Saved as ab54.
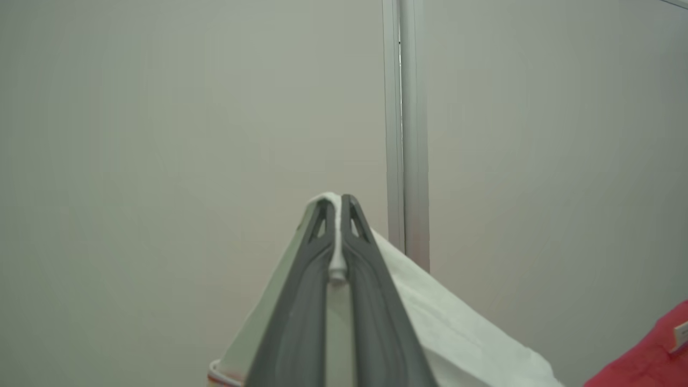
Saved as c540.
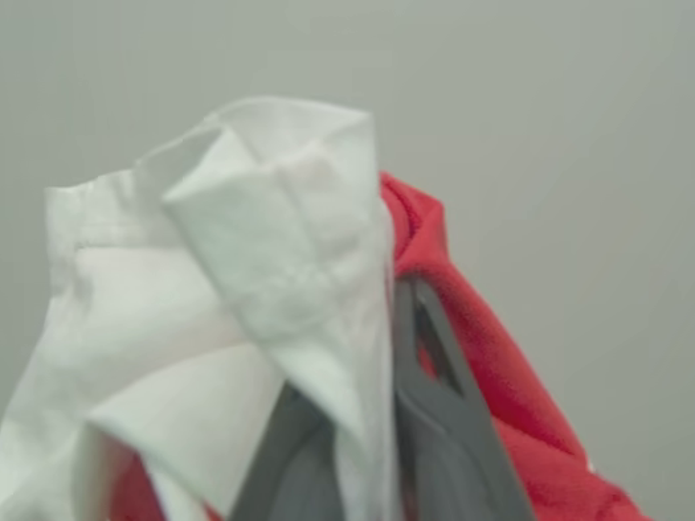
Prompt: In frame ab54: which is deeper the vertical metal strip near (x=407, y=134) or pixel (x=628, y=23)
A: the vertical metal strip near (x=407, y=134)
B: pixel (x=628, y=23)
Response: B

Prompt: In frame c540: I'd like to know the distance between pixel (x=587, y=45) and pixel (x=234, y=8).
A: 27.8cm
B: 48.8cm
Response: A

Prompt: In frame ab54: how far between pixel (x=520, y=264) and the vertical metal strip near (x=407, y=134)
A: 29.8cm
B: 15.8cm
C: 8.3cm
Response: A

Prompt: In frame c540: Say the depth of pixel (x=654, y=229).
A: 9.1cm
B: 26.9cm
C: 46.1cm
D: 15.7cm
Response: C

